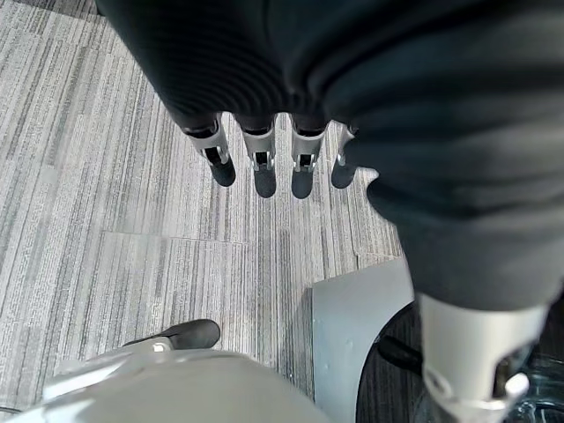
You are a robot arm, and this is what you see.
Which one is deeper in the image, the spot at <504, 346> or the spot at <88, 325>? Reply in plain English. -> The farther one is the spot at <88, 325>.
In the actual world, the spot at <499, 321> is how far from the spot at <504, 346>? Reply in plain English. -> Close to 0.011 m.
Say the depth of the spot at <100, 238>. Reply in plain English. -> Roughly 0.603 m from the viewpoint.
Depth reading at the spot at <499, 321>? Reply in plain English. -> It's about 0.077 m away.
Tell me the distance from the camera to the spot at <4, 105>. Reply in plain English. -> Around 0.627 m.
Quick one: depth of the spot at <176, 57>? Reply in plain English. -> Roughly 0.071 m from the viewpoint.
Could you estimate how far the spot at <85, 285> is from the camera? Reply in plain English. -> 0.570 m or so.
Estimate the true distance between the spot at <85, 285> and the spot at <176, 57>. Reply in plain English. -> It's about 0.653 m.
